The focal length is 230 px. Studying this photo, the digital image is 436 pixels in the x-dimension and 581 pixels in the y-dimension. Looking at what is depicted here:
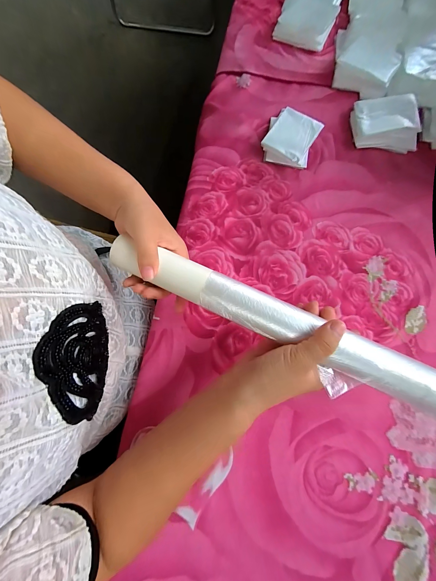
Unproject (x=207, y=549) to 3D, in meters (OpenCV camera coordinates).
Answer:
(-0.013, 0.302, 0.265)

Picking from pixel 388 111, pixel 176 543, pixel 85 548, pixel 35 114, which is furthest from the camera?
pixel 388 111

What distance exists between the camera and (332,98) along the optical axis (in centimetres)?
37.0

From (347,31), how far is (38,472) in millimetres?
688

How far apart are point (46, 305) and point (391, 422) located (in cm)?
40.5

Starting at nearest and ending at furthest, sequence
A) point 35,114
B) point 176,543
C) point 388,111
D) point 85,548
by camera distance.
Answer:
1. point 85,548
2. point 35,114
3. point 176,543
4. point 388,111

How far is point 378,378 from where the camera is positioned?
19.7 centimetres

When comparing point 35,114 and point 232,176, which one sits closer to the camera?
point 35,114

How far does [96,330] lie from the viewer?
0.217 meters

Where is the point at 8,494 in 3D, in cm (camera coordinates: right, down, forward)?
(-13.1, 12.8, 14.2)

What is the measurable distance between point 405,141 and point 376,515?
503 mm

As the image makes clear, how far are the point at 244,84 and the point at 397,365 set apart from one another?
458 millimetres

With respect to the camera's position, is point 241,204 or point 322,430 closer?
point 322,430

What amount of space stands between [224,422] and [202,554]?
0.200 meters

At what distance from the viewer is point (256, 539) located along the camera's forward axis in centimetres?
26.8

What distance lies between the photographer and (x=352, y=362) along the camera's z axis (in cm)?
20.0

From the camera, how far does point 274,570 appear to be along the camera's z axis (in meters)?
0.262

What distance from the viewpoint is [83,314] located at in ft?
0.667

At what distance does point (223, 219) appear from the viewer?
342mm

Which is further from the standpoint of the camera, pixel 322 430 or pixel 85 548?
pixel 322 430

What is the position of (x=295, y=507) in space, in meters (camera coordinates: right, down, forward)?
(0.093, 0.261, 0.273)

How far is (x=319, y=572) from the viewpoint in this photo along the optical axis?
0.260m

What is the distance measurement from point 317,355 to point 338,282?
17.4 centimetres
